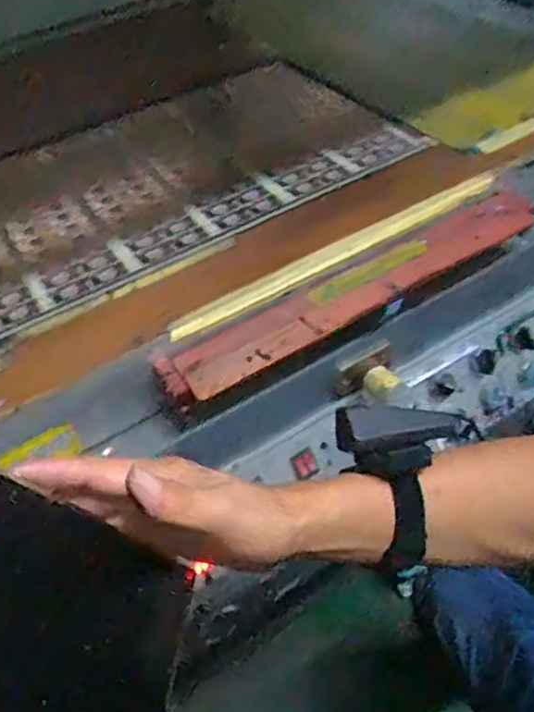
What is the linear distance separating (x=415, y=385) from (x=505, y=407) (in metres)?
0.140

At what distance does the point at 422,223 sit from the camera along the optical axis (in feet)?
2.014

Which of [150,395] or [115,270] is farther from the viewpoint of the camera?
[115,270]

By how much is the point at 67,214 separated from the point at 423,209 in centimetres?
35.9

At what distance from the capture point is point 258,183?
0.665m

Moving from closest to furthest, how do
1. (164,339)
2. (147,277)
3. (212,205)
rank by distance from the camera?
(164,339) < (147,277) < (212,205)

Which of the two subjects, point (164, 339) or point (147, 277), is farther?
point (147, 277)

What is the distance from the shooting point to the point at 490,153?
2.317 feet

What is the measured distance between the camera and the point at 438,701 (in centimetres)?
57.0

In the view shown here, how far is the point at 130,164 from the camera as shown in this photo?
705mm

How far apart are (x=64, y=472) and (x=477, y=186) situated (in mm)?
498

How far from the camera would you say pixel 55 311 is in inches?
22.04

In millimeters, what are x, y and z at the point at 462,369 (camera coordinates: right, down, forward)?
(215, 15, 698)

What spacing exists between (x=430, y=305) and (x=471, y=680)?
35.6cm

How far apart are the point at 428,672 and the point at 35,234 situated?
557 millimetres

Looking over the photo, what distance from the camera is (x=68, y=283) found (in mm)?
581

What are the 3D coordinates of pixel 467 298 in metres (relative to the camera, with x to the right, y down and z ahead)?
(0.217, -0.063, 0.688)

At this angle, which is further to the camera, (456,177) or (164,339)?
(456,177)

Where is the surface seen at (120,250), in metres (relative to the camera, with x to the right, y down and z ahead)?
(-0.140, -0.101, 0.611)

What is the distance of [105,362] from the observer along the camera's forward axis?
500 millimetres

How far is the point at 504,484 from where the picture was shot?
414 millimetres

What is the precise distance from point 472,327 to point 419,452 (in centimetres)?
36.1

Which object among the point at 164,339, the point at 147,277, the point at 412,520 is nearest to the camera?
the point at 412,520
